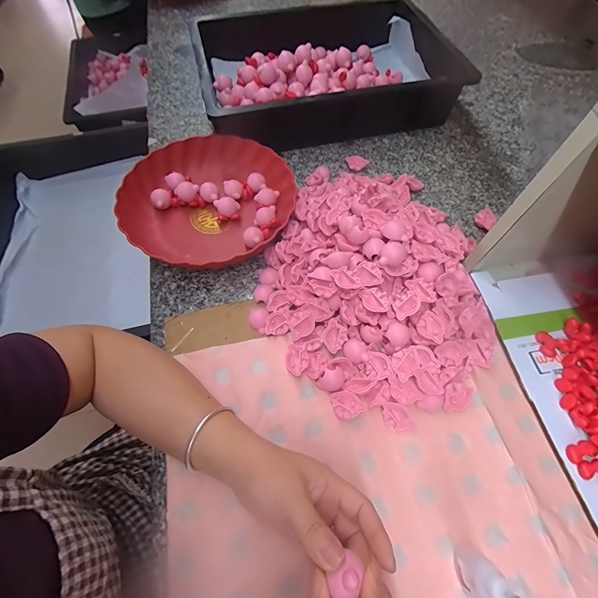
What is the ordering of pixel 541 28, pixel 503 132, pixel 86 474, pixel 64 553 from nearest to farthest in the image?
pixel 64 553, pixel 86 474, pixel 503 132, pixel 541 28

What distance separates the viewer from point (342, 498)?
0.25 m

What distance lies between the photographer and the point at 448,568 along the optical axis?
0.931 ft

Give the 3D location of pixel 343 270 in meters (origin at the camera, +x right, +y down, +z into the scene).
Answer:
(0.051, -0.033, 0.364)

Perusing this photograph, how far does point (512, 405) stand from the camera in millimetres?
354

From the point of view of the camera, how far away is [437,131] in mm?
575

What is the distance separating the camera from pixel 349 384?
1.151 ft

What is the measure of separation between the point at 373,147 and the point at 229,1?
0.59 meters

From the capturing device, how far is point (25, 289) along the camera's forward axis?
678 millimetres

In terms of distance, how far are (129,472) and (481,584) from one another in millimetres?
419

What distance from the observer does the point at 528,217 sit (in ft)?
1.09

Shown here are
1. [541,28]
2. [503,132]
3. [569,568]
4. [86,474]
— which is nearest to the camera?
[569,568]

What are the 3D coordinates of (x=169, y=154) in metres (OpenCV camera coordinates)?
(-0.196, -0.219, 0.479)

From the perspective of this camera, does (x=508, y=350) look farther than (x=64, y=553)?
Yes

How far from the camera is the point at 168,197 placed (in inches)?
18.32

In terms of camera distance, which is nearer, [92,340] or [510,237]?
[92,340]

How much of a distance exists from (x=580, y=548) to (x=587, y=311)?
0.827ft

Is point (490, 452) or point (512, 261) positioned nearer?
point (490, 452)

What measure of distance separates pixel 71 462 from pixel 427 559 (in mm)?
443

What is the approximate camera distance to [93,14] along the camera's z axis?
0.97 metres

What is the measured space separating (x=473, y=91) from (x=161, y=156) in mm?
614

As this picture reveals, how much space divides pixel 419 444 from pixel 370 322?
0.14 metres

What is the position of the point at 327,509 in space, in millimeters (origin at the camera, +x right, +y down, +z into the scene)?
(23, 167, 251)
